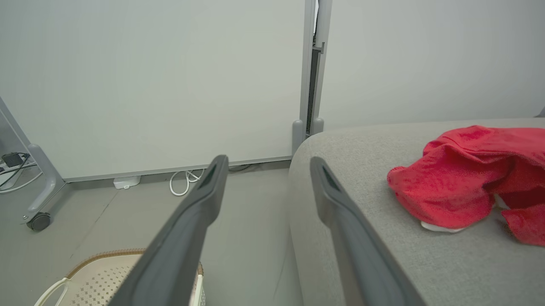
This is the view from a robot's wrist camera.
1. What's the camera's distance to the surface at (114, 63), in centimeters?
59.1 cm
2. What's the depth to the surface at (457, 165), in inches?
8.8 in
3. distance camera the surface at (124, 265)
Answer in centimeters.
45.9 cm
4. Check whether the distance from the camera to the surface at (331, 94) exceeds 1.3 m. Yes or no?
no
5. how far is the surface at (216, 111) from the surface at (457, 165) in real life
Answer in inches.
25.4 in
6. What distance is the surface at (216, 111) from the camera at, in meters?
0.713 m
